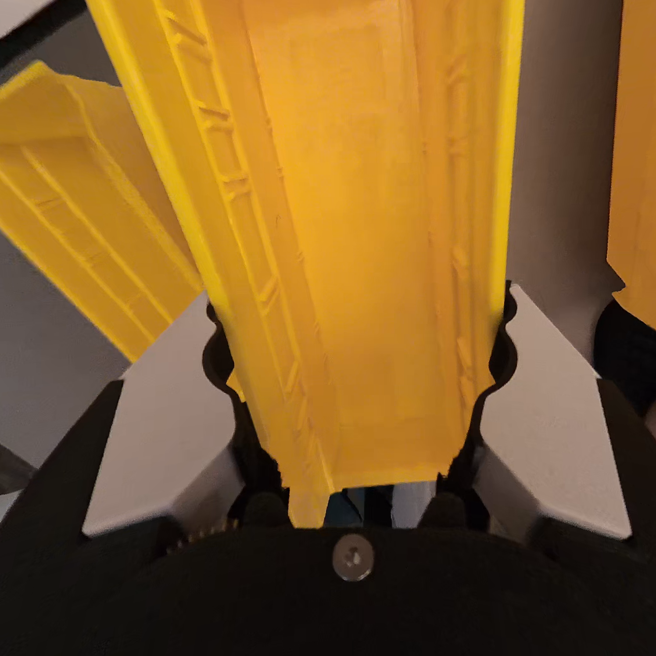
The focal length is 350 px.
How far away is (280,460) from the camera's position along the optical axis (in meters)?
0.167

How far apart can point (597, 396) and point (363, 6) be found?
0.182m

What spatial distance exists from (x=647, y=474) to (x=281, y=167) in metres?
0.190

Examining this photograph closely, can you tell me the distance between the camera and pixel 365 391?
255 mm

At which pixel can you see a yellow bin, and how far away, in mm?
(367,209), 196 mm

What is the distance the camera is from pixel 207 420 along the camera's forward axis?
79 millimetres

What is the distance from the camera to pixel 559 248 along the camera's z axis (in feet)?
0.981

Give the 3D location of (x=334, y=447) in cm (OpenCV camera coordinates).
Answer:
(0.6, 8.0, 24.3)

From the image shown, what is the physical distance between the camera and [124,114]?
0.788ft

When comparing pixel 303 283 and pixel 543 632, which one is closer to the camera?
pixel 543 632

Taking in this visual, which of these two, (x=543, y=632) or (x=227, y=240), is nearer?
(x=543, y=632)

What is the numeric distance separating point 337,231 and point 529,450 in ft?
0.535

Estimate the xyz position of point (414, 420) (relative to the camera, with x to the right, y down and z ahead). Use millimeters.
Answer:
(64, 67, 254)

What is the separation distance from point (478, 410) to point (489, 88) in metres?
0.089

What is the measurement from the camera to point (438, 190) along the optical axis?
0.161 metres

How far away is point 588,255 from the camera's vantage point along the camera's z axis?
0.979 ft

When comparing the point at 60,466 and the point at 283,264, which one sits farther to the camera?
the point at 283,264

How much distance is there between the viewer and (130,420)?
81 millimetres
